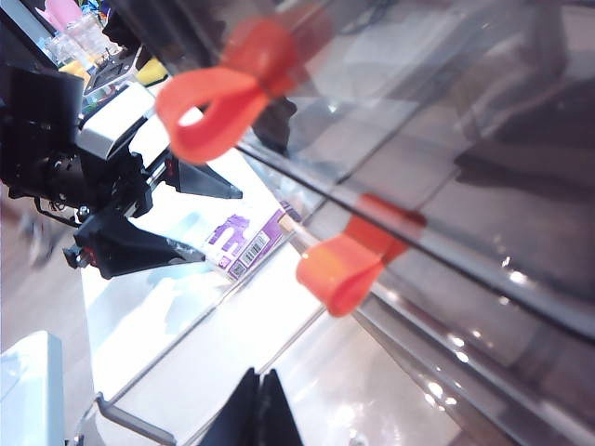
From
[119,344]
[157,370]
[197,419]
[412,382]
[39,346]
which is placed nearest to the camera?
[412,382]

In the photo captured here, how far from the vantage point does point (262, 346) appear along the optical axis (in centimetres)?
31.5

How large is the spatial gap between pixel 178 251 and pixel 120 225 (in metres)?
0.051

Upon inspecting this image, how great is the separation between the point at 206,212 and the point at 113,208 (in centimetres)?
12.8

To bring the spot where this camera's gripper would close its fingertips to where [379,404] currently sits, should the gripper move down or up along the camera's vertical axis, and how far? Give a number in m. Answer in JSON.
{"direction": "down", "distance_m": 0.069}

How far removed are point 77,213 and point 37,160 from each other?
0.183 feet

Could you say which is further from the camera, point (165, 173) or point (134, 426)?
point (165, 173)

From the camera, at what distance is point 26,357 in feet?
1.522

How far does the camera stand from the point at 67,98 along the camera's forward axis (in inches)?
13.42

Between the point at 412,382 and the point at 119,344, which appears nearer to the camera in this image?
the point at 412,382

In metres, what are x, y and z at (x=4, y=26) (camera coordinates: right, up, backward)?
(-1.352, 0.884, -1.900)

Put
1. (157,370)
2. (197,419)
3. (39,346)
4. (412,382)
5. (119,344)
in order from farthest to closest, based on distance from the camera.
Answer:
1. (39,346)
2. (119,344)
3. (157,370)
4. (197,419)
5. (412,382)

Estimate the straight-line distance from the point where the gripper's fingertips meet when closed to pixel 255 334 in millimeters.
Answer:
236

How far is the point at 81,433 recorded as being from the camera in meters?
0.342

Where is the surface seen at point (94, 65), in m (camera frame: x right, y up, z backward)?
(-0.540, 0.404, -1.100)

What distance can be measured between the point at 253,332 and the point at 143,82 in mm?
767

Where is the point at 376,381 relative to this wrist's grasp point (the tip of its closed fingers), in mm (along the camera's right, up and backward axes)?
(53, -60, -161)

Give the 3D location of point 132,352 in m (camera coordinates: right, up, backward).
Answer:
(-0.152, -0.117, -0.379)

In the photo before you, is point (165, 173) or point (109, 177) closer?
point (109, 177)

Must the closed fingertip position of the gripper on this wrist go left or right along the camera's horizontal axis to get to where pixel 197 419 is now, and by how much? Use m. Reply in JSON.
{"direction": "left", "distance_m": 0.065}

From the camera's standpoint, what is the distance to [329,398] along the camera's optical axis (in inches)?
10.37

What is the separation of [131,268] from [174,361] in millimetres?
86

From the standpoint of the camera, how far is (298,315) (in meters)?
0.317

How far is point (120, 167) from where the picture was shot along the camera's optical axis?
0.375 metres

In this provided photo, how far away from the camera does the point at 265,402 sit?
8.7cm

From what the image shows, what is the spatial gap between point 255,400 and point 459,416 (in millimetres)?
172

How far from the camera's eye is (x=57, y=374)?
44.6 cm
